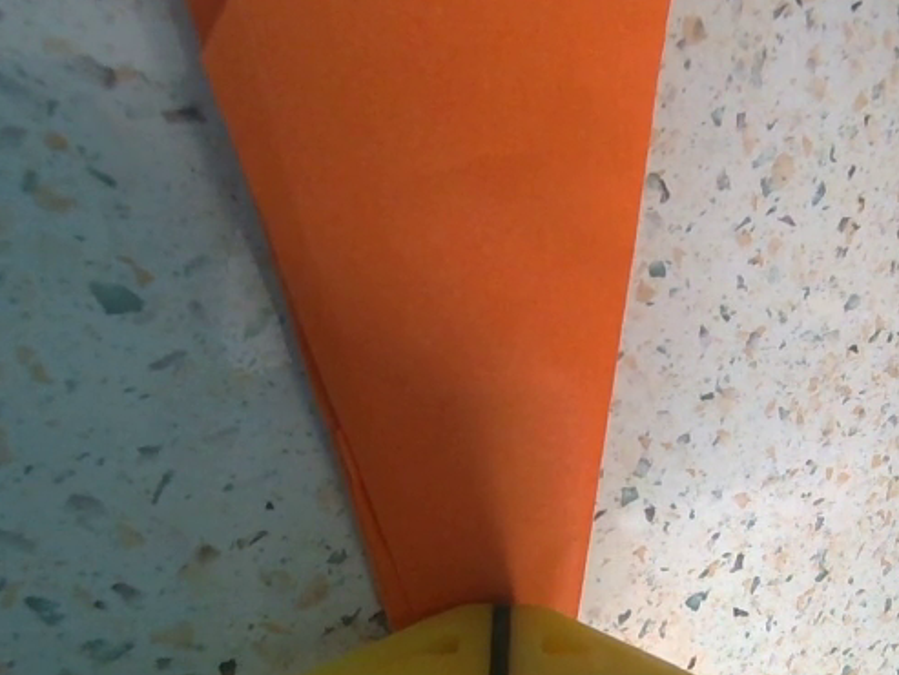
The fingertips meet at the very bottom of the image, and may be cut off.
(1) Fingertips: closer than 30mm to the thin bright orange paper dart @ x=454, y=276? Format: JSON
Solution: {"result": false}
